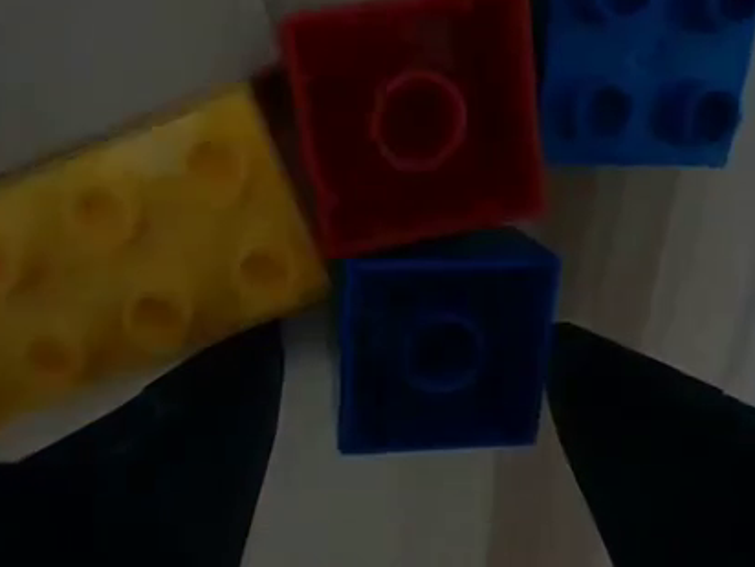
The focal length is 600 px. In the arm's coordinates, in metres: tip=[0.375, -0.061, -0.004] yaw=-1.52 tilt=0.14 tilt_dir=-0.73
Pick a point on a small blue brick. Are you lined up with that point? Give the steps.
Small blue brick: pixel (440, 347)
Going straight down, the gripper lands at: (419, 340)
Error right in the image ≈ -0.001 m
Error up in the image ≈ 0.007 m
Image right, in the arm's axes = (cos(yaw), sin(yaw)) = (cos(-1.52), sin(-1.52)) = (0.051, -0.999)
Image up, in the arm's axes = (-sin(yaw), cos(yaw)) = (0.999, 0.051)
Move = error right × image right + error up × image up = -0.001 × (0.051, -0.999) + 0.007 × (0.999, 0.051) = (0.007, 0.001) m
New position = tip + move = (0.375, -0.061) + (0.007, 0.001) = (0.382, -0.060) m
Length of the move = √(0.007² + 0.001²) = 0.007 m
Lined up (within 0.02 m)? 0.007 < 0.02, so yes
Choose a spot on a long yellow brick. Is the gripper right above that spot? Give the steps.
Long yellow brick: pixel (74, 263)
Going straight down, the gripper lands at: (419, 340)
Error right in the image ≈ -0.052 m
Error up in the image ≈ 0.022 m
Image right, in the arm's axes = (cos(yaw), sin(yaw)) = (cos(-1.52), sin(-1.52)) = (0.051, -0.999)
Image up, in the arm's axes = (-sin(yaw), cos(yaw)) = (0.999, 0.051)
Move = error right × image right + error up × image up = -0.052 × (0.051, -0.999) + 0.022 × (0.999, 0.051) = (0.019, 0.053) m
New position = tip + move = (0.375, -0.061) + (0.019, 0.053) = (0.394, -0.008) m
Length of the move = √(0.019² + 0.053²) = 0.056 m
Lined up (within 0.02 m)? 0.056 ≥ 0.02, so no
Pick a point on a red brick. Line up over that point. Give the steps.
Red brick: pixel (413, 111)
Going straight down, the gripper lands at: (419, 340)
Error right in the image ≈ -0.006 m
Error up in the image ≈ 0.042 m
Image right, in the arm's axes = (cos(yaw), sin(yaw)) = (cos(-1.52), sin(-1.52)) = (0.051, -0.999)
Image up, in the arm's axes = (-sin(yaw), cos(yaw)) = (0.999, 0.051)
Move = error right × image right + error up × image up = -0.006 × (0.051, -0.999) + 0.042 × (0.999, 0.051) = (0.042, 0.008) m
New position = tip + move = (0.375, -0.061) + (0.042, 0.008) = (0.417, -0.053) m
Length of the move = √(0.042² + 0.008²) = 0.043 m
Lined up before the move (within 0.02 m)? 0.043 ≥ 0.02, so no
